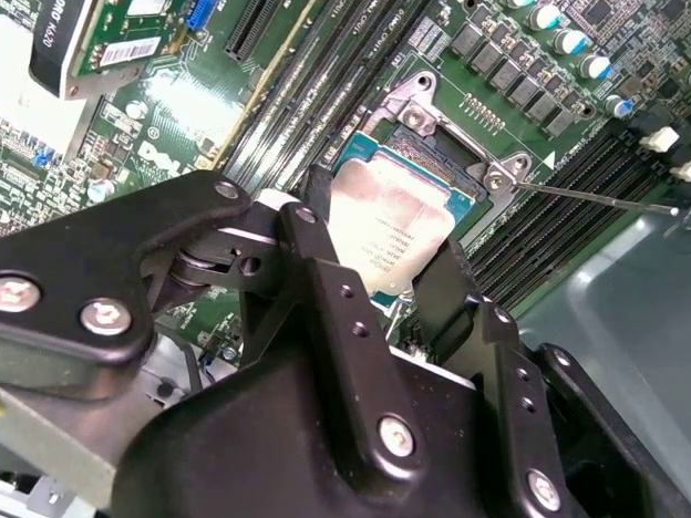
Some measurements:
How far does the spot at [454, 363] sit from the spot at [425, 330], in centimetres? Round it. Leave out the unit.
3

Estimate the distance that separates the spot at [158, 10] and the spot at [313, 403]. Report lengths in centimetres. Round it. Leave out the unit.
13

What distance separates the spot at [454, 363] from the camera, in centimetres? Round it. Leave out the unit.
12

